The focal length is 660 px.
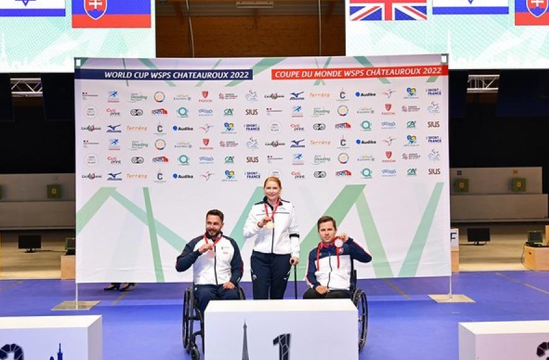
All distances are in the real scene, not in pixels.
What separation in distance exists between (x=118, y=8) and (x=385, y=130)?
12.2ft

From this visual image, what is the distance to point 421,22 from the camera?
8.34 meters

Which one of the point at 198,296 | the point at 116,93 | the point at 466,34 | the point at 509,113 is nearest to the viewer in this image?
the point at 198,296

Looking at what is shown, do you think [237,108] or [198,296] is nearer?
[198,296]

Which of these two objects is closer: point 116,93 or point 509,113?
point 116,93

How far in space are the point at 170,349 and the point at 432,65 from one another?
4.11 metres

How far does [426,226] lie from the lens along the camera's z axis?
23.9 feet

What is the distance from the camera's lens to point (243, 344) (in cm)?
414

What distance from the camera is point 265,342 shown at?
412 centimetres

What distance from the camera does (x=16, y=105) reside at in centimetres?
1767

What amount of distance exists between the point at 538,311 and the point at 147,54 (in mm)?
5388

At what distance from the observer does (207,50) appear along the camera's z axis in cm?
1212

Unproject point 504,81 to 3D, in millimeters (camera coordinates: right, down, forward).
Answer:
(3648, -1559, 10467)

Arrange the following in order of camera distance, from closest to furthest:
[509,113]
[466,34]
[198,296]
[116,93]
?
1. [198,296]
2. [116,93]
3. [466,34]
4. [509,113]

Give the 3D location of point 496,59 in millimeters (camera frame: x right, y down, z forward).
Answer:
(2826, -1543, 8391)

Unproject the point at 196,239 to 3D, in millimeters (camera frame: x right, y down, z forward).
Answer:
(-619, 471, 5186)

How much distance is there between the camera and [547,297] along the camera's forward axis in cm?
726

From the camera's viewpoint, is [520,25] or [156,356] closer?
[156,356]

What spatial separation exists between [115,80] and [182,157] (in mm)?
1097

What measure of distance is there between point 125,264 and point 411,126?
345cm

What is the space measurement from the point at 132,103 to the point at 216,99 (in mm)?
906

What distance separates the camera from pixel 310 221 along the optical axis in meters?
7.22

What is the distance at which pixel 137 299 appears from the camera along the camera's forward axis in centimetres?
751
